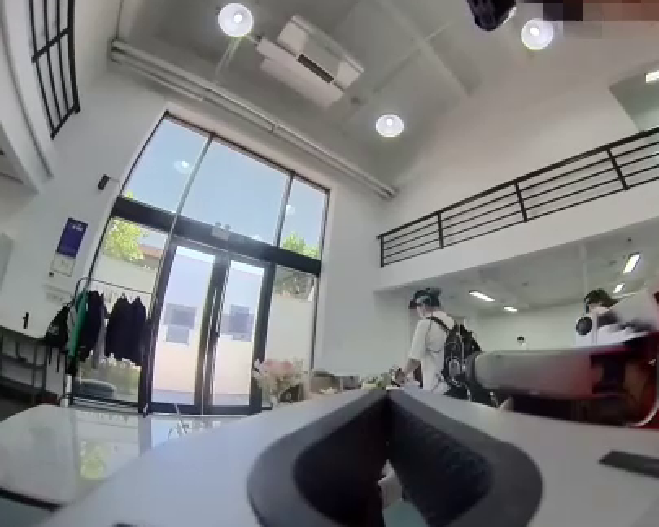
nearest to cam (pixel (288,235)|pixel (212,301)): pixel (212,301)
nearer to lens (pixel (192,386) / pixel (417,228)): pixel (192,386)
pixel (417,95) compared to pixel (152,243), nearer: pixel (152,243)
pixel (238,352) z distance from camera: 12 ft
